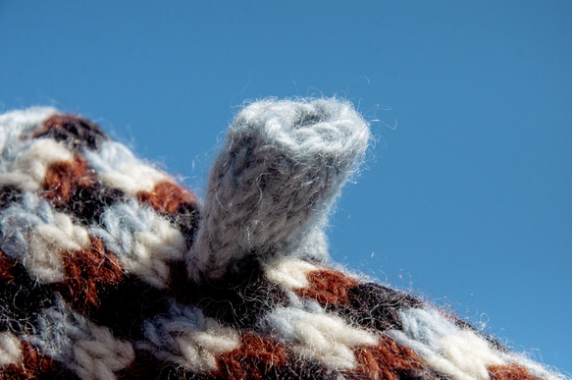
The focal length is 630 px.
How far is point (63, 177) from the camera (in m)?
0.142
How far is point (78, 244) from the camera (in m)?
0.129
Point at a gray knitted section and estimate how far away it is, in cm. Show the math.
Position in the image: (277, 182)
Opposite edges: (196, 280), (343, 101)
Size in pixels = √((343 − 196)² + (280 − 101)²) = 232 px
Physical size ≈ 4.0 cm
Distance from the camera = focal length × physical size ÷ size in pixels = 630 × 4.0 ÷ 232 = 10.9 cm
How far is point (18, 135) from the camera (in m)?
0.149
